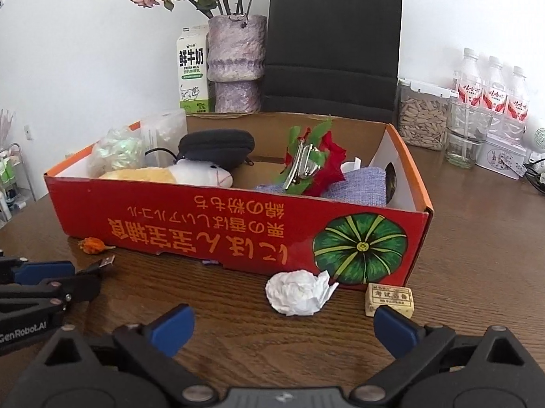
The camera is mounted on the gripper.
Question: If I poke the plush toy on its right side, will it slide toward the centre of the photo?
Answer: No.

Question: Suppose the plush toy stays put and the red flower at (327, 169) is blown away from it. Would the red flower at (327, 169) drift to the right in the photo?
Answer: Yes.

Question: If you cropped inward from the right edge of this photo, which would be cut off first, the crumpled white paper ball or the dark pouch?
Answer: The crumpled white paper ball.

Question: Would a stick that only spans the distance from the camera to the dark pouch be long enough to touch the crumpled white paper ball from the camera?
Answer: Yes.

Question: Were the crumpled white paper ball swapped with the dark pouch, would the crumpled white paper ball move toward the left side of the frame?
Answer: Yes.

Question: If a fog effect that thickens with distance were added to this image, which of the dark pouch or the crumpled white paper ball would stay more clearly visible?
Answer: The crumpled white paper ball.

